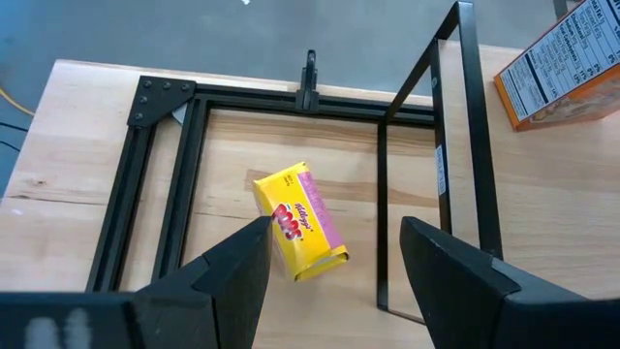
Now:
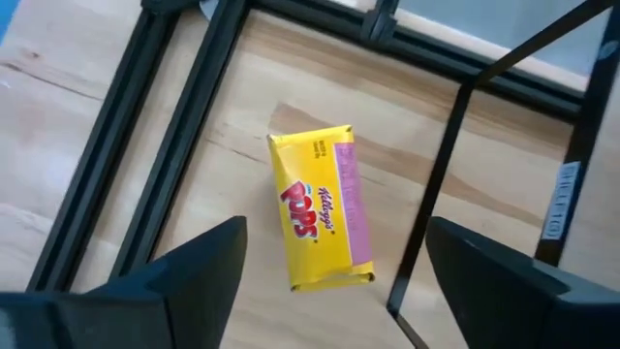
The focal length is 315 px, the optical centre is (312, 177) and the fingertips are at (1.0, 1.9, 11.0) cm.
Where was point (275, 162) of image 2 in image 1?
[260, 197]
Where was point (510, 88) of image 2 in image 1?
[409, 118]
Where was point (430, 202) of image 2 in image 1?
[383, 213]
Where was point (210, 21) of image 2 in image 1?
[183, 123]
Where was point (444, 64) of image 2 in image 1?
[361, 113]
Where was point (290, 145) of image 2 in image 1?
[268, 183]
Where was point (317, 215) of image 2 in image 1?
[298, 222]
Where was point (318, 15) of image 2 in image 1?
[262, 102]
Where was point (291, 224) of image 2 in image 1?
[282, 233]
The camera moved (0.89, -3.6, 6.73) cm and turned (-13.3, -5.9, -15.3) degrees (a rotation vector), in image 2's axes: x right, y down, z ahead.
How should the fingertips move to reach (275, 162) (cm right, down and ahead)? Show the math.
Match in image 1: (260, 197)
Lens distortion: small
Without the rotation = (260, 197) rotated by (13.3, 5.9, 15.3) degrees = (298, 114)
Shift in y = 114 - 162 = -48 px
Pixels from centre = 114 - 177 = -63 px
Depth = (focal length * move down - pixels from centre * move ahead) / shift = (315 * (-3.6) - (-63) * 6.73) / (-48) = (-1134 - (-423.99)) / (-48) = -710.01 / (-48) = 14.8 cm
Right of the camera = (x - centre x) * depth / focal length = (275 - 312) * 14.8 / 315 = -1.7 cm
Down from the camera = (y - centre y) * depth / focal length = (162 - 177) * 14.8 / 315 = -0.7 cm
Offset = (right, down, depth) - fingertips = (-1.7, -0.7, 14.8) - (1.0, 1.9, 11.0) = (-2.7, -2.6, 3.8) cm
Between the fingers? no
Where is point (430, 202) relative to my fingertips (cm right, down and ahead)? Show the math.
Match in image 1: (383, 213)
Lens distortion: small
Without the rotation = (383, 213) rotated by (13.3, 5.9, 15.3) degrees = (415, 163)
Shift in y = 163 - 202 = -39 px
Pixels from centre = 163 - 177 = -14 px
Depth = (focal length * move down - pixels from centre * move ahead) / shift = (315 * (-3.6) - (-14) * 6.73) / (-39) = (-1134 - (-94.22)) / (-39) = -1039.78 / (-39) = 26.7 cm
Right of the camera = (x - centre x) * depth / focal length = (430 - 312) * 26.7 / 315 = 10.0 cm
Down from the camera = (y - centre y) * depth / focal length = (202 - 177) * 26.7 / 315 = 2.1 cm
Offset = (right, down, depth) - fingertips = (10.0, 2.1, 26.7) - (1.0, 1.9, 11.0) = (9.0, 0.2, 15.7) cm
Between the fingers? no
